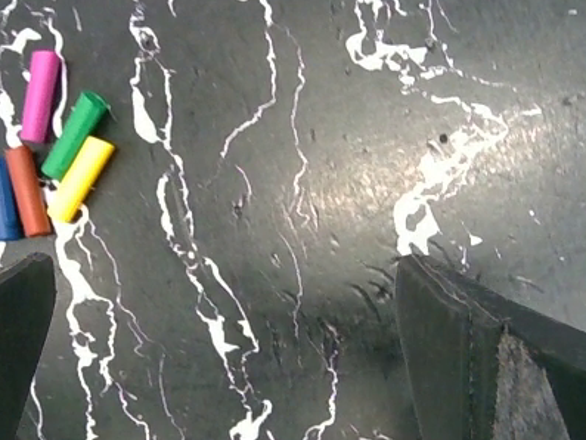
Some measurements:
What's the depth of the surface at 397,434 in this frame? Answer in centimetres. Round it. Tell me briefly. Roughly 23 cm from the viewpoint.
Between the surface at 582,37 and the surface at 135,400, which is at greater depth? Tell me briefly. The surface at 135,400, I'd say.
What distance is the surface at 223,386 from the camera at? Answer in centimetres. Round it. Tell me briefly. It's roughly 24 cm from the lens.
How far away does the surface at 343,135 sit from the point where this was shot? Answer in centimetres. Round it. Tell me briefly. 23 cm.
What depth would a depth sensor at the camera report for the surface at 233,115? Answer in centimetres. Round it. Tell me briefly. 24 cm from the camera.
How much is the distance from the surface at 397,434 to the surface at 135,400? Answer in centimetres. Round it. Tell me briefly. Best guess: 11 cm.
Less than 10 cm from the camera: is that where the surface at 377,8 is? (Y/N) N
